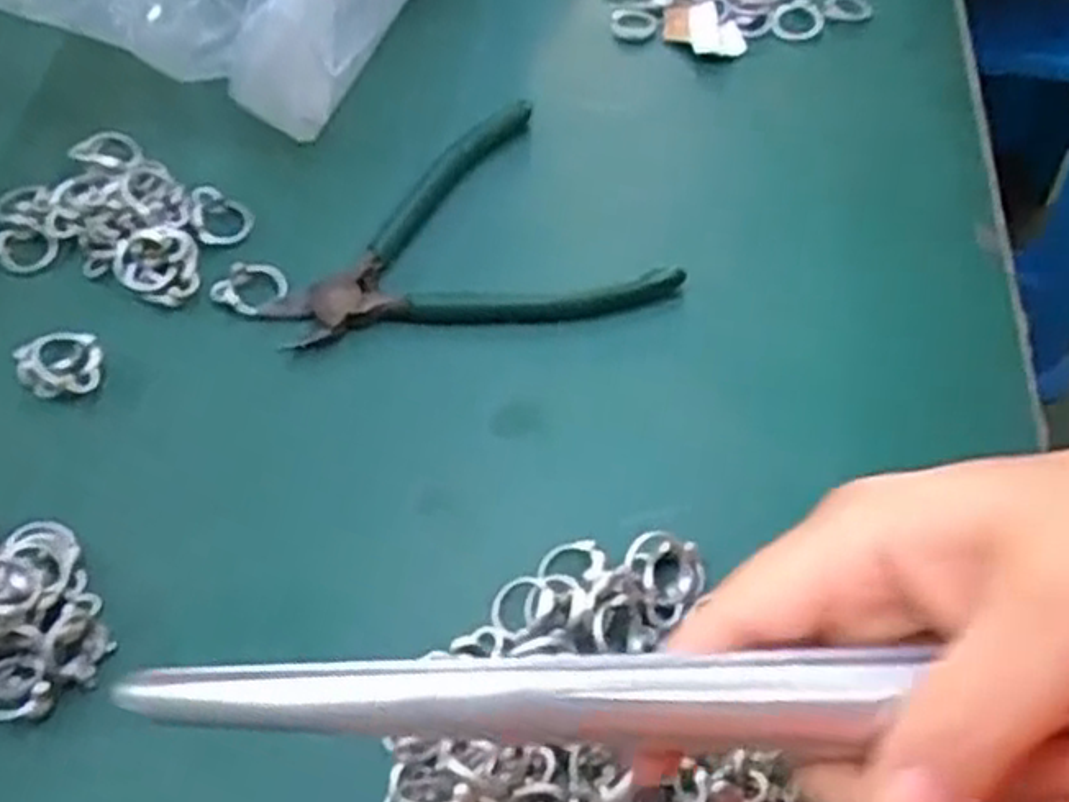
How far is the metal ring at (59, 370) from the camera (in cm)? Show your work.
Edges: (14, 365), (105, 365)
Physical span parallel to the image plane ≈ 3.4 cm
Apparent span = 105 - 14 = 91 px
Focal length ≈ 1090 px
Distance = focal length · physical span / apparent span = 1090 · 3.4 / 91 = 40.7 cm
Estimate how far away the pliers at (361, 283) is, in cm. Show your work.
Edges: (265, 319), (522, 100)
Physical span parallel to the image plane ≈ 13.3 cm
Apparent span = √((522 - 265)² + (319 - 100)²) = 338 px
Distance = focal length · physical span / apparent span = 1090 · 13.3 / 338 = 42.9 cm
